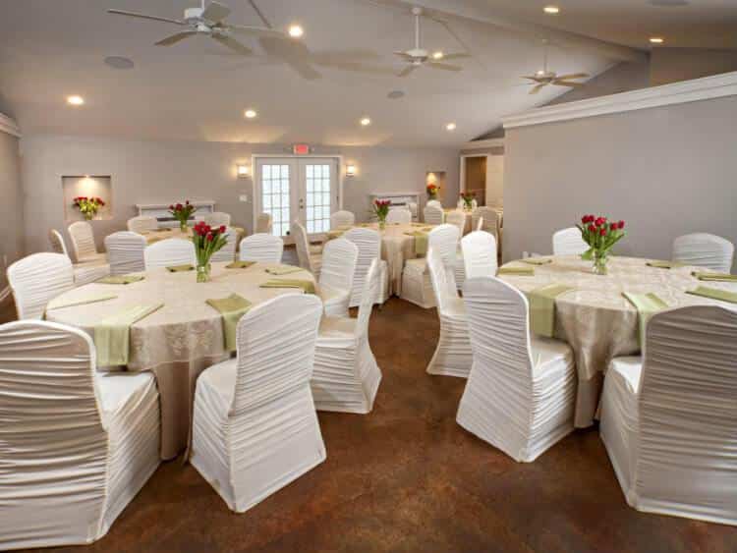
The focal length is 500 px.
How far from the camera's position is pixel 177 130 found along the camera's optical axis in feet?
28.6

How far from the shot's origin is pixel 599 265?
364cm

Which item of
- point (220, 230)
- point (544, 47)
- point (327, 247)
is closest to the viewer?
point (220, 230)

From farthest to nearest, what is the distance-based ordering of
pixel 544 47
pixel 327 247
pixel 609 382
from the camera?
pixel 544 47 > pixel 327 247 > pixel 609 382

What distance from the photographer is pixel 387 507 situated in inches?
93.3

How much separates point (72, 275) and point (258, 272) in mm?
1461

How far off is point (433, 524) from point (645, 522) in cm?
94

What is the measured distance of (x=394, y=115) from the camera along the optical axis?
9.84 m

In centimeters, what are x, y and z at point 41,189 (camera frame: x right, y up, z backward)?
(-517, 138, -796)

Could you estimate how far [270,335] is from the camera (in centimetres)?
217

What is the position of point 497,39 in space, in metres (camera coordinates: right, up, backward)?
(1.86, 3.40, -7.22)

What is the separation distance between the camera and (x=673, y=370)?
2.13 metres

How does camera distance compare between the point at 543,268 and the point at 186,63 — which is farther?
the point at 186,63

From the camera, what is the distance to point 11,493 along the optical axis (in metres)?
2.06

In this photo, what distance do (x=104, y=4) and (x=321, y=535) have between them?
542 cm

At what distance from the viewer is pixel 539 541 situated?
2.13 m

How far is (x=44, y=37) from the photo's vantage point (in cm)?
546

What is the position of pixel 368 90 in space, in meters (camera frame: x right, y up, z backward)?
(0.01, 3.13, -8.48)

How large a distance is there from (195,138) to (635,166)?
23.9 feet

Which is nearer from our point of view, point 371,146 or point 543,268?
point 543,268

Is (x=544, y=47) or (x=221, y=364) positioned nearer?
(x=221, y=364)

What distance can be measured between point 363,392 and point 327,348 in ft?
1.25

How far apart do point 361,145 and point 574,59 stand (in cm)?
471
